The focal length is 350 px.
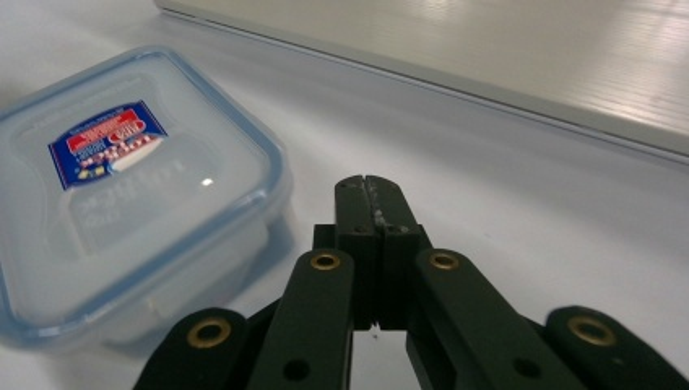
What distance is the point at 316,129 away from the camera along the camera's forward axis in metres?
0.194

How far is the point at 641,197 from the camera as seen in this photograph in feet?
0.472

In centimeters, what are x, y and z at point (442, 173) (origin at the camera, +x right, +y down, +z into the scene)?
(4.6, -1.0, 16.5)

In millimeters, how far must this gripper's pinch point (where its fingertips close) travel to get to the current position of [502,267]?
59

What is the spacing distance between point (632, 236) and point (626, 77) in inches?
3.36

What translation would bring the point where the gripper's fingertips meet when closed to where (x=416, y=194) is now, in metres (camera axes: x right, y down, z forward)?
(0.024, -0.007, 0.047)

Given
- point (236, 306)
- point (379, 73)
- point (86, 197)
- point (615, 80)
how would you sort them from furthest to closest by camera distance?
1. point (379, 73)
2. point (615, 80)
3. point (236, 306)
4. point (86, 197)

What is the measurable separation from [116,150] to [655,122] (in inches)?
8.50

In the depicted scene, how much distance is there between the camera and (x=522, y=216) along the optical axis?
0.477 feet

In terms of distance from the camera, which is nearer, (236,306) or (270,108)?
(236,306)

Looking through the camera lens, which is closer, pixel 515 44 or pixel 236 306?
pixel 236 306

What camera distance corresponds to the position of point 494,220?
0.146 metres

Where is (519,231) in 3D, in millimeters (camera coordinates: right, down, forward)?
(70, 15, 141)

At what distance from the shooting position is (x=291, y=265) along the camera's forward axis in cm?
14.4

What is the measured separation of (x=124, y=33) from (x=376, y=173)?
0.864 feet

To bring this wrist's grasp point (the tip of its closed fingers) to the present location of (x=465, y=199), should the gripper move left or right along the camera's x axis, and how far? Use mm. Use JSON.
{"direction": "right", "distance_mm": 44}

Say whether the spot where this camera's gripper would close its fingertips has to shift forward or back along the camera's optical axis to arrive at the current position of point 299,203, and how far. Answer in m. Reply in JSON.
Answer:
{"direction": "forward", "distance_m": 0.051}

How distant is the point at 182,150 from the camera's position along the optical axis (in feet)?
0.387

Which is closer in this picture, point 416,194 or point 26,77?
point 416,194

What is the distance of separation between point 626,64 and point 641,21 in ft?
0.144

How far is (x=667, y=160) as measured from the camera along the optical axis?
153 millimetres

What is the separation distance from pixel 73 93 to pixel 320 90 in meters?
0.122

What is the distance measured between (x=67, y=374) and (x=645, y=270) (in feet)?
0.697

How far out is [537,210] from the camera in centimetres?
14.6

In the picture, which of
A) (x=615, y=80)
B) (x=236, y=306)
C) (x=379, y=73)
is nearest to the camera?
(x=236, y=306)

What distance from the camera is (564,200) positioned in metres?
0.148

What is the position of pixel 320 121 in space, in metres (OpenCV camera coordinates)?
(-0.013, -0.041, 0.198)
